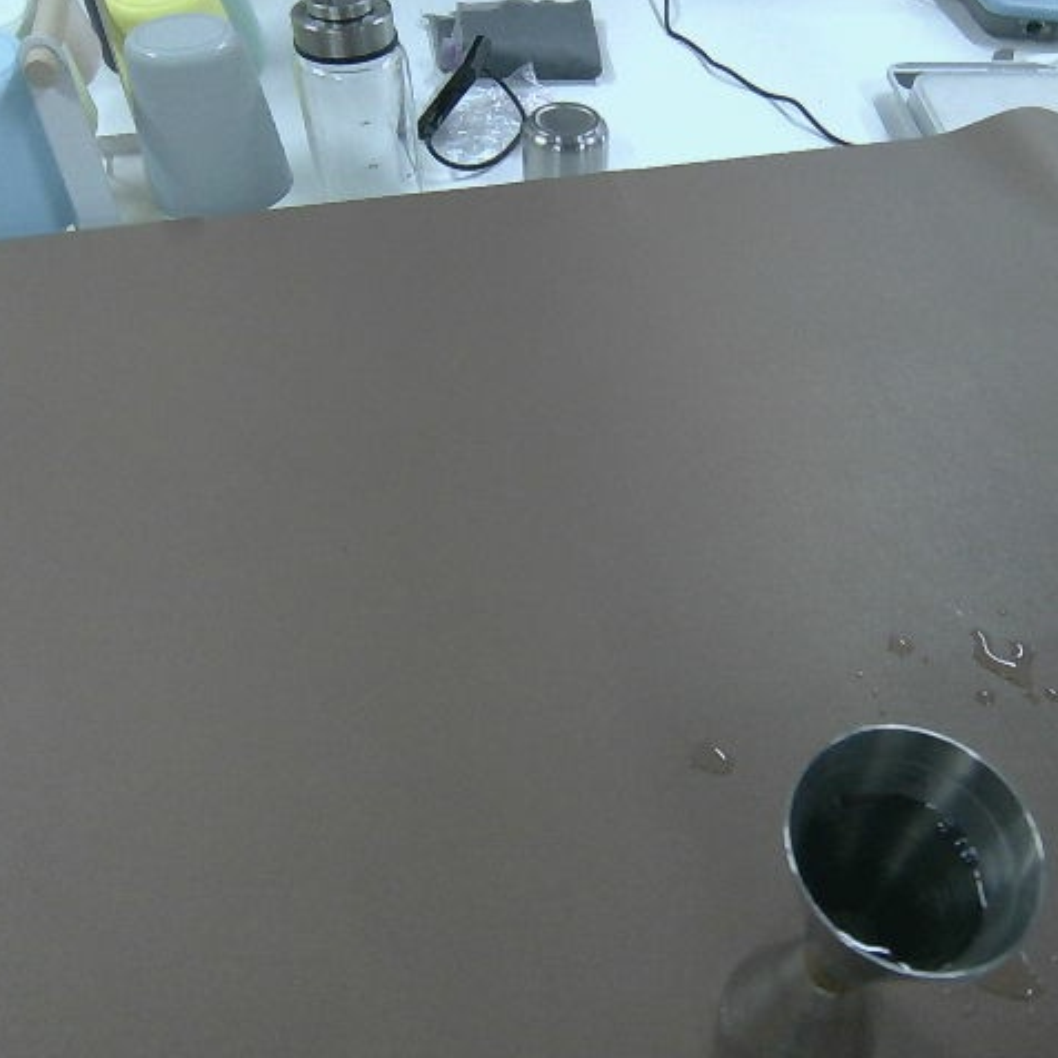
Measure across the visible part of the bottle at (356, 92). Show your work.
True size ≈ 5.5 cm
Endpoints: (301, 99), (409, 86)
Apparent size = sqrt((409 - 301)^2 + (99 - 86)^2) = 109 px
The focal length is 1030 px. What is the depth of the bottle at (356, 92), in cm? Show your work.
Distance = focal length * true size / apparent size = 1030 * 5.5 / 109 = 52.0 cm
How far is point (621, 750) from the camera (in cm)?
32.2
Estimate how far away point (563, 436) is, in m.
0.411
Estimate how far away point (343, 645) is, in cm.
34.3
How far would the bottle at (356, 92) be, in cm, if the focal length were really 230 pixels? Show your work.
Distance = focal length * true size / apparent size = 230 * 5.5 / 109 = 11.6 cm
